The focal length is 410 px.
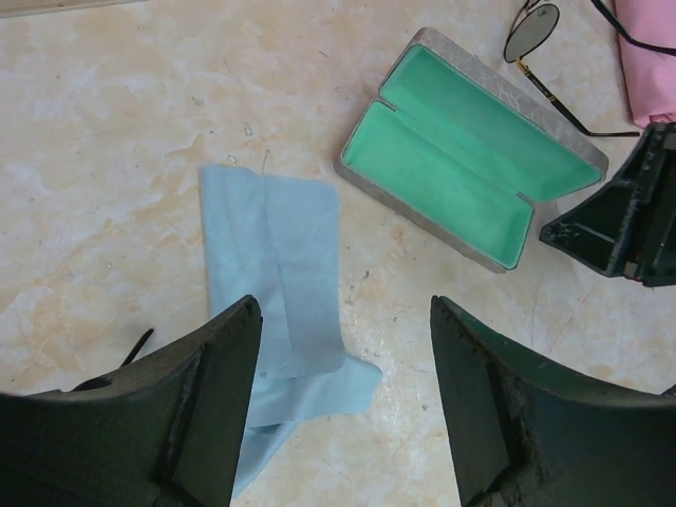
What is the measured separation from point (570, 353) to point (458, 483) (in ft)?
0.902

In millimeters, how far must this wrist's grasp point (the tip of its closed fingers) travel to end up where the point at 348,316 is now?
137

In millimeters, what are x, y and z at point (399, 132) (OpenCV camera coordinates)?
(43, -93, 316)

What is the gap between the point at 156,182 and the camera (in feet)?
0.857

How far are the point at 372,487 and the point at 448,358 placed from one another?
18.8cm

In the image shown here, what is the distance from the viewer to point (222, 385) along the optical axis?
0.343 ft

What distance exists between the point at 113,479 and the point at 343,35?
34.1cm

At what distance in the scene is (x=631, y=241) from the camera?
263 millimetres

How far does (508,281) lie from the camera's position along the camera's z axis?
1.090 feet

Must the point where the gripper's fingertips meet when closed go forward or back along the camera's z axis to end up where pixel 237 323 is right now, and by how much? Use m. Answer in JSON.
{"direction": "back", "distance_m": 0.029}

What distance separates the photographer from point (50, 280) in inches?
9.13

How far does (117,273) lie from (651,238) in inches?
12.68

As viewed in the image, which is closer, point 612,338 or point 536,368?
point 536,368

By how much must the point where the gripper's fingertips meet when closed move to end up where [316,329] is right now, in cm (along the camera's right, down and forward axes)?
(-1.9, 3.1, 12.5)

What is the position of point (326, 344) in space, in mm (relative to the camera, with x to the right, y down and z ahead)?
(-11, 59, 270)

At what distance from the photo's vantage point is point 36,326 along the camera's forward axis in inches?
8.89

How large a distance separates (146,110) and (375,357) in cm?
22.5

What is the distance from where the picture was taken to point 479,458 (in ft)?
0.313

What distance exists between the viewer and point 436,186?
0.322 m

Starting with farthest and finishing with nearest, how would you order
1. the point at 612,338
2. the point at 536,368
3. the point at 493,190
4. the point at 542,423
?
the point at 612,338 → the point at 493,190 → the point at 536,368 → the point at 542,423

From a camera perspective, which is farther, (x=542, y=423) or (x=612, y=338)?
(x=612, y=338)

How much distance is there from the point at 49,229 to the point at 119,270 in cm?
4.5

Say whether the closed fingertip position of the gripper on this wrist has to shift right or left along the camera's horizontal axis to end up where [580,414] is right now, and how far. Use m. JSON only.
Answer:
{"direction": "right", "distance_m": 0.030}

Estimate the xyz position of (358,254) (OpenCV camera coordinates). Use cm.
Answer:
(1.1, 0.0, 29.6)

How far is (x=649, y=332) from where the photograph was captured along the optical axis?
371 millimetres

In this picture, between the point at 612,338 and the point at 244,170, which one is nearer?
the point at 244,170

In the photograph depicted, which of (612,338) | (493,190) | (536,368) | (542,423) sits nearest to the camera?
(542,423)
